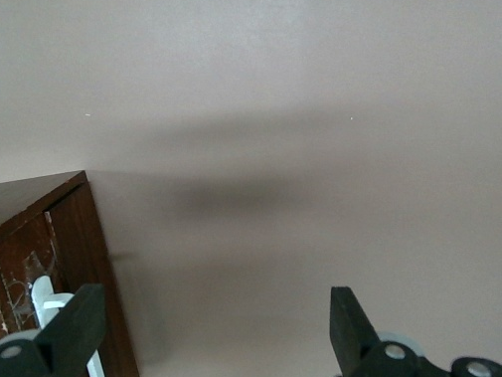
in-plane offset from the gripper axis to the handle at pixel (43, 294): Left by 174 mm, down by 115 mm.
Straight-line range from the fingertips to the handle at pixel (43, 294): 277 mm.
